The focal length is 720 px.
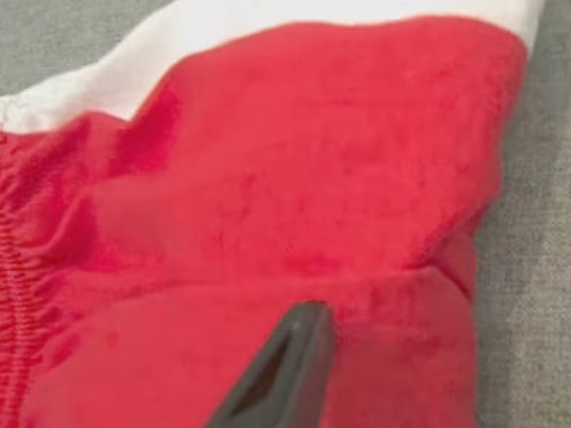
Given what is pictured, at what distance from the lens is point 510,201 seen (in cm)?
14.4

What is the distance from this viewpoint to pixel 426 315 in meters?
0.118

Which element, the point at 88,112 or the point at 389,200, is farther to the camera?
the point at 88,112

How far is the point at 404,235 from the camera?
0.122m

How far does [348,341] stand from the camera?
0.382 ft

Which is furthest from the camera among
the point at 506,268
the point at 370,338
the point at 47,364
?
the point at 47,364

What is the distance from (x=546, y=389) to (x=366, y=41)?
0.074 metres

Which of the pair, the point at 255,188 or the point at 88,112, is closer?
the point at 255,188

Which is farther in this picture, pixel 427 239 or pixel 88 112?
pixel 88 112

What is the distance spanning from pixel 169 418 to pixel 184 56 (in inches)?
3.04

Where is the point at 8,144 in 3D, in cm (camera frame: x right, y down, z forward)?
(-5.9, -1.5, 17.5)

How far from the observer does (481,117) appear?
12.4 centimetres

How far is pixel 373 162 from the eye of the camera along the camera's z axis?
12.8 centimetres

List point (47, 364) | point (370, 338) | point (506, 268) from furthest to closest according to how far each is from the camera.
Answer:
point (47, 364) > point (506, 268) > point (370, 338)

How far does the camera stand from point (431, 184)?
0.401 feet

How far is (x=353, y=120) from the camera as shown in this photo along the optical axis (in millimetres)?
132

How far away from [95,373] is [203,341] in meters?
0.024

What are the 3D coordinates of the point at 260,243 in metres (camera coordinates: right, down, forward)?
(-0.004, 0.006, 0.134)

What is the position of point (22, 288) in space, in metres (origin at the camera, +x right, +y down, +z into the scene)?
(-0.055, 0.017, 0.170)

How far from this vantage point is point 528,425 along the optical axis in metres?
0.127

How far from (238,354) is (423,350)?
0.031m

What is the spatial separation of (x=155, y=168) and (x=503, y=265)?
0.248 ft

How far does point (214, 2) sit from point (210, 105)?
0.028 meters
